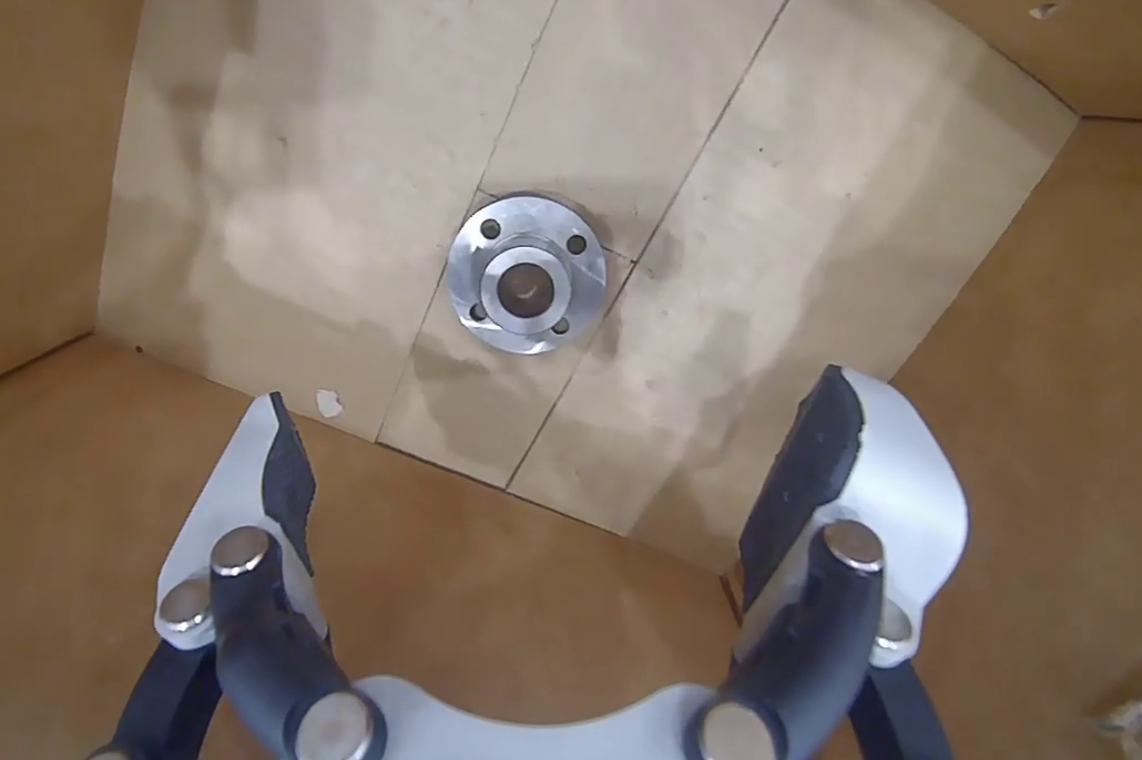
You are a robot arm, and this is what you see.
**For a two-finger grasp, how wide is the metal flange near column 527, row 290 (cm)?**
5.4 centimetres

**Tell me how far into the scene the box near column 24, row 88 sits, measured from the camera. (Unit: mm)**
125 millimetres

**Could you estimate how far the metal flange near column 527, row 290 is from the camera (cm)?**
17.9 centimetres

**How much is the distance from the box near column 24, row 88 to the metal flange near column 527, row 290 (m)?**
0.143 metres

